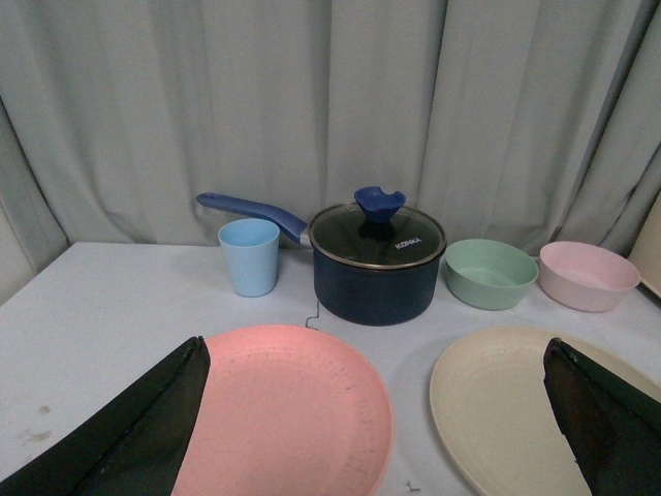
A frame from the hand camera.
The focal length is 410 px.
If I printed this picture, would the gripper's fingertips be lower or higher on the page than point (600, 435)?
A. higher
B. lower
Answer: A
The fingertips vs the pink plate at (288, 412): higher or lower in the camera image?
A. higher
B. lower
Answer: A
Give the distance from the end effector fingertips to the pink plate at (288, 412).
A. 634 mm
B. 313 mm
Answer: B
